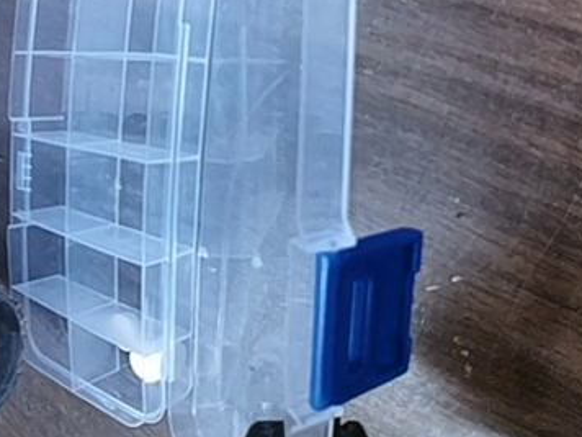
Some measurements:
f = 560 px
1. What's the length of the vector from the lid at (272, 87) to the spot at (49, 213)?
[a] 0.417 metres [b] 0.040 metres [c] 0.190 metres [d] 0.087 metres
[d] 0.087 metres
2. Camera-to-counter at (551, 5) range?
[a] 0.051 metres [b] 0.094 metres
[b] 0.094 metres
3. Can you measure the spot at (133, 329) to the counter at (551, 5)?
[a] 0.130 metres [b] 0.279 metres [c] 0.190 metres [d] 0.088 metres
[a] 0.130 metres
4. Out of the lid at (272, 87) and the open organizer box at (94, 169), which is closer in?
[a] the lid [b] the open organizer box
[a] the lid
5. Judging by depth only, is the spot at (156, 161) nearer to the viewer than the spot at (49, 213)?
[a] No [b] Yes
[b] Yes
